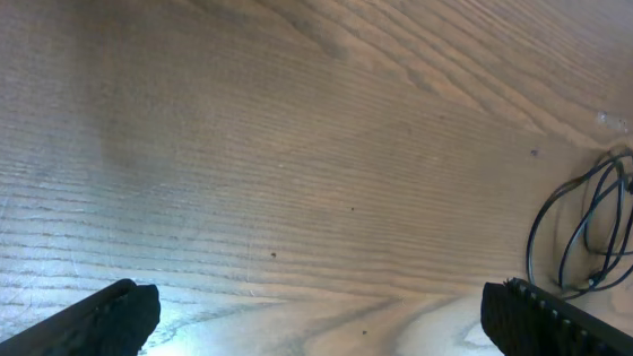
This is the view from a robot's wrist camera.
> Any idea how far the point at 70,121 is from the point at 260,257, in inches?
5.5
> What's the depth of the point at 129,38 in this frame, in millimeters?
202
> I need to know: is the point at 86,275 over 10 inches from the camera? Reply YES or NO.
NO
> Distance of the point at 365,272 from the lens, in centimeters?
30.3
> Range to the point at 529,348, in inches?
3.3
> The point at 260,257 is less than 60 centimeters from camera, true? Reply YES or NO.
YES
